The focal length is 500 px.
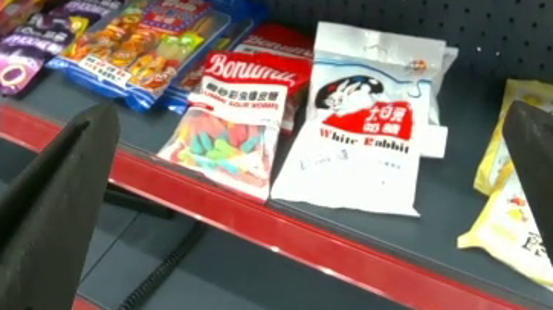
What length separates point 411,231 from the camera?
0.463 meters

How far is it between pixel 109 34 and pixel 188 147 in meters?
0.214

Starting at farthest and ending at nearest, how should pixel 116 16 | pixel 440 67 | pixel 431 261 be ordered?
pixel 116 16, pixel 440 67, pixel 431 261

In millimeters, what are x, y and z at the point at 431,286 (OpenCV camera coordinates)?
(137, 116, 444)

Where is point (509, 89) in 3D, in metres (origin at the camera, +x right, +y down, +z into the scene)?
(0.275, -0.077, 0.588)

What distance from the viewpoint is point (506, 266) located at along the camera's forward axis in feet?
1.435

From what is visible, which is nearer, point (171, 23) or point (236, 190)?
point (236, 190)

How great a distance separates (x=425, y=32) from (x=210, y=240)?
0.524m

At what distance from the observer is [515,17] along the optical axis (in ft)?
1.835

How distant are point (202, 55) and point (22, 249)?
1.817ft

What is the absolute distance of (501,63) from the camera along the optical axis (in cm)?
60.3

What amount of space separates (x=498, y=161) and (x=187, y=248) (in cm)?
57.4

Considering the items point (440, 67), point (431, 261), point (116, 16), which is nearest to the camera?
point (431, 261)

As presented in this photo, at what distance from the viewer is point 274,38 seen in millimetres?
660

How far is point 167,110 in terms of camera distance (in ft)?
1.884

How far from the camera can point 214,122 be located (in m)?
0.532

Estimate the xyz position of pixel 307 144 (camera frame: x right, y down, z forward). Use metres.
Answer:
(0.032, -0.010, 0.504)

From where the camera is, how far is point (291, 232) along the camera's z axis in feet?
1.589

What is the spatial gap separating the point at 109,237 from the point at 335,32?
59.4 centimetres

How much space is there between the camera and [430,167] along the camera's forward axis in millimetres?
515

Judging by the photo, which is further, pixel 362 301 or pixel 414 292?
pixel 362 301

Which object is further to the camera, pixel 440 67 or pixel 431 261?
pixel 440 67

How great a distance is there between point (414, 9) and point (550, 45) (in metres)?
0.157
